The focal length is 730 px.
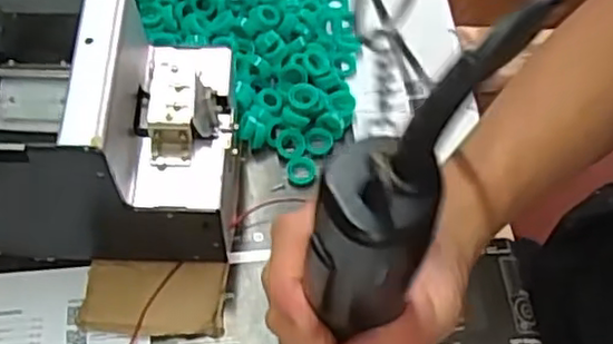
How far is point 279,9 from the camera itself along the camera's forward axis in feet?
1.94

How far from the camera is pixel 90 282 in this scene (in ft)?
1.59

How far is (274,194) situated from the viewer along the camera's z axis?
20.93 inches

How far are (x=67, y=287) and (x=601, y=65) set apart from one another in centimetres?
36.7

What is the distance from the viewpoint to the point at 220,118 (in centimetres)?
47.7

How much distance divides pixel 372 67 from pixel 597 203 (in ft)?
0.70

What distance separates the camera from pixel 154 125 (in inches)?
16.91

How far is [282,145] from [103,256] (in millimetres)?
158

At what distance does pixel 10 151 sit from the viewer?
374mm

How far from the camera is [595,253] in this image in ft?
1.82

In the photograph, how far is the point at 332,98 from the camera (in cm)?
56.1

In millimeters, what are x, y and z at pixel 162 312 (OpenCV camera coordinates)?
(-97, 93, 475)

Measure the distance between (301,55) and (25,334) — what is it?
0.29m

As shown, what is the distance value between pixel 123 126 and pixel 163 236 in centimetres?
7.4

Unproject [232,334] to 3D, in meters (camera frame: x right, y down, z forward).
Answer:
(-0.050, 0.108, 0.475)

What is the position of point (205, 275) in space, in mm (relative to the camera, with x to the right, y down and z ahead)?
(-69, 70, 488)

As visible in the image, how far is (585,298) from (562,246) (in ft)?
0.19

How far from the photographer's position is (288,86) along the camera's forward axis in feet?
1.85
